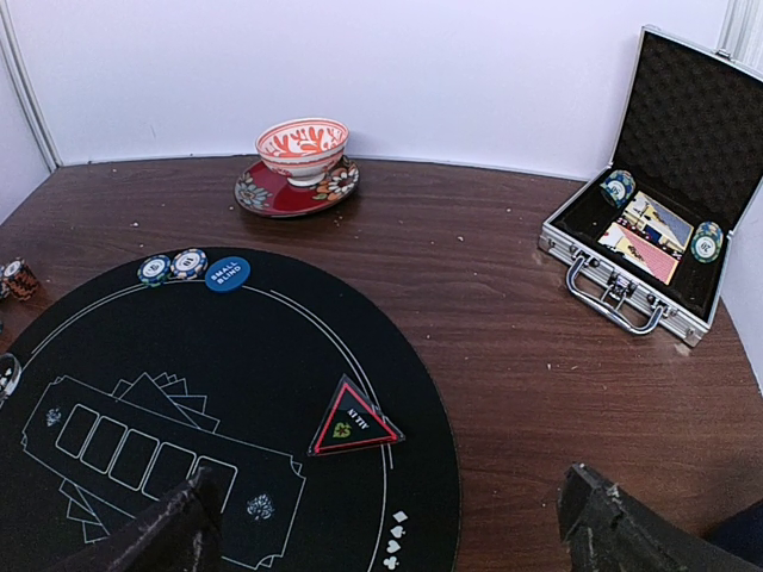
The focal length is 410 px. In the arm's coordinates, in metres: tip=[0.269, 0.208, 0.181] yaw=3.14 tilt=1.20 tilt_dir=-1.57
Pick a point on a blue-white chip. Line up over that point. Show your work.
Blue-white chip: at (227, 274)
Going straight down, the gripper lands at: (397, 560)
Offset right in the image ≈ -0.165 m
Offset up in the image ≈ 0.252 m
Image right, in the arm's axes = (cos(yaw), sin(yaw)) = (cos(3.14), sin(3.14)) = (-1.000, 0.002)
Image up, in the arm's axes = (-sin(yaw), cos(yaw)) = (-0.002, -1.000)
Move = offset right × image right + offset up × image up = -0.165 × (-1.000, 0.002) + 0.252 × (-0.002, -1.000) = (0.164, -0.252) m
New position = tip + move = (0.269, 0.208) + (0.164, -0.252) = (0.433, -0.044) m
Length of the move = √(0.164² + (-0.252)²) = 0.301 m
Lined up before moving (within 0.02 m)? 0.301 ≥ 0.02, so no
